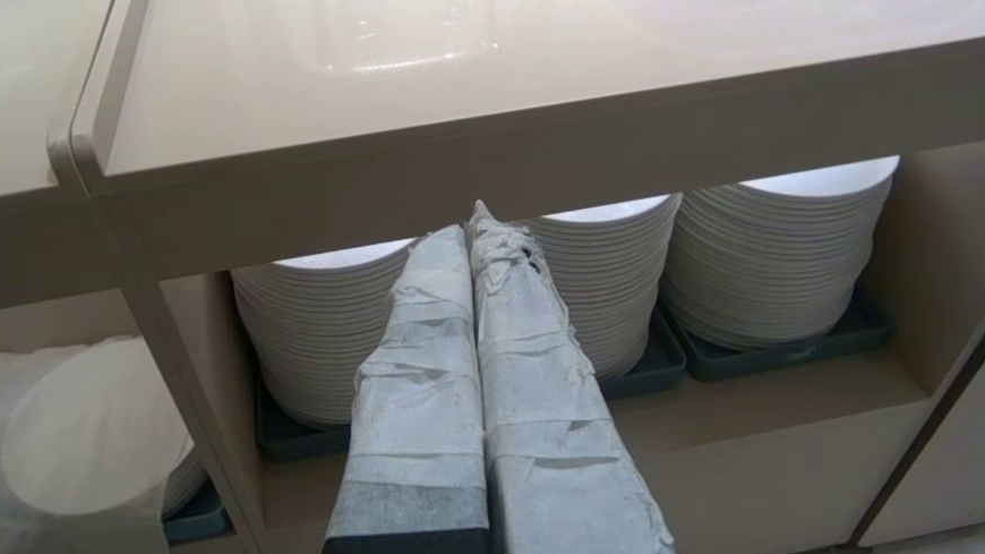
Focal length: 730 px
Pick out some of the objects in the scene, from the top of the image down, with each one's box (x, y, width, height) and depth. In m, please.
1. white plate stack: [663, 156, 236, 194], 0.815 m
2. white plate stack: [530, 194, 152, 184], 0.766 m
3. white plate stack: [231, 239, 181, 190], 0.754 m
4. dark plastic tray: [668, 289, 226, 93], 0.912 m
5. dark plastic tray: [599, 310, 88, 92], 0.912 m
6. dark green tray: [256, 313, 431, 149], 0.861 m
7. dark plastic tray: [256, 377, 94, 85], 0.861 m
8. dark plastic tray: [163, 480, 70, 66], 0.795 m

